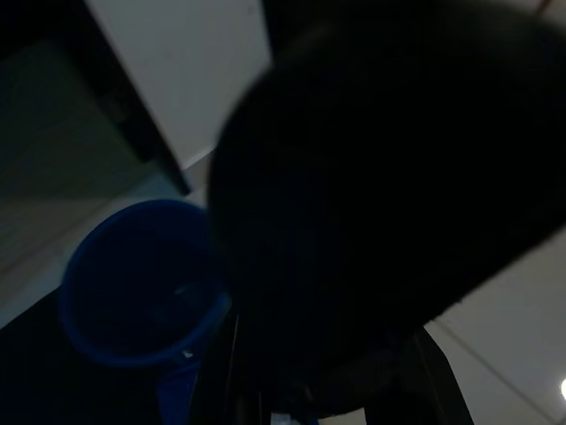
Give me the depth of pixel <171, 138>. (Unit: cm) 87.6
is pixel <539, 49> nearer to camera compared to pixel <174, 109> yes
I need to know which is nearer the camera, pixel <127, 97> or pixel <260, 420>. pixel <260, 420>
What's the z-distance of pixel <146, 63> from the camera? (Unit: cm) 74.8
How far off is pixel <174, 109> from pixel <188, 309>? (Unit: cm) 43.3
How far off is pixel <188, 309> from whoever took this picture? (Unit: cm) 81.5
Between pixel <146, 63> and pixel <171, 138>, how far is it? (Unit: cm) 17.8
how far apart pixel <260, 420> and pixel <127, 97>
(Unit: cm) 80.9
